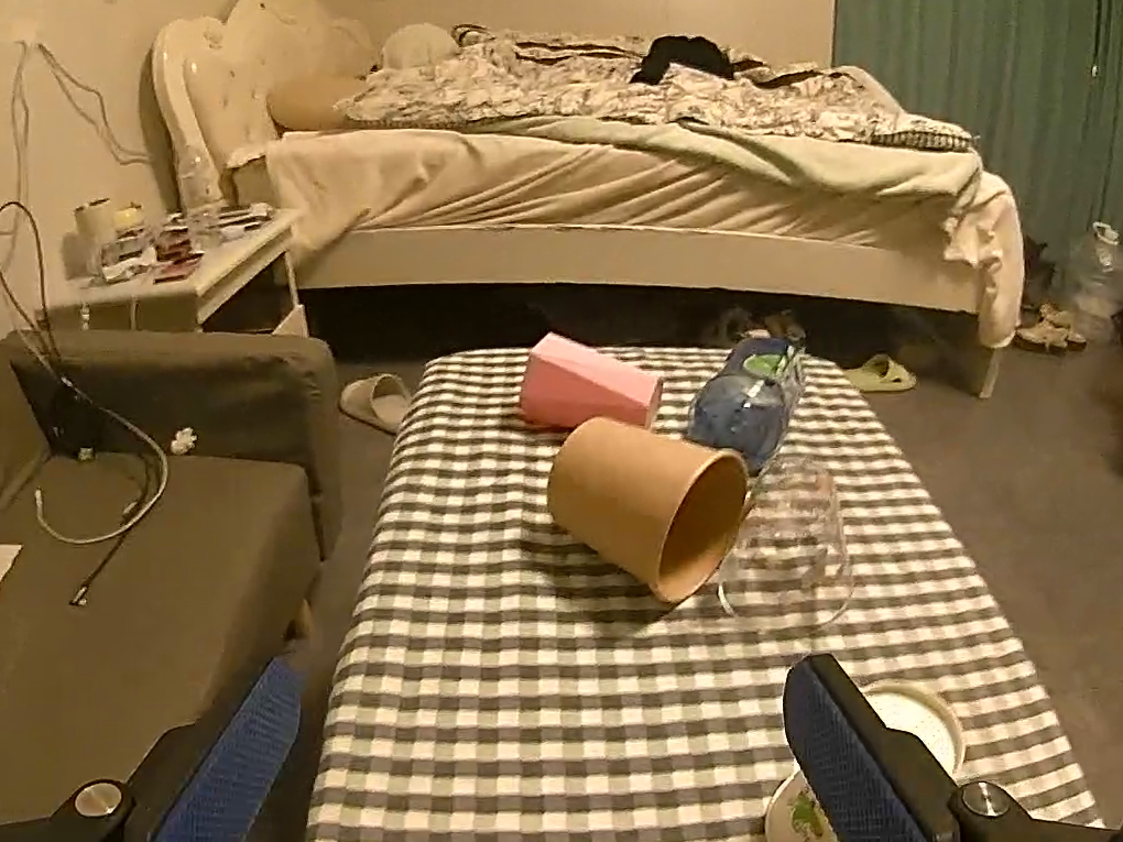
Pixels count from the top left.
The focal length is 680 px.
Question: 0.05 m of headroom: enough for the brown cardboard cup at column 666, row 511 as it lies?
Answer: no

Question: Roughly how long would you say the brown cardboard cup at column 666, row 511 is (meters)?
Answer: 0.118 m

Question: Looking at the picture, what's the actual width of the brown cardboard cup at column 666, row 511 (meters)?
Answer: 0.075 m

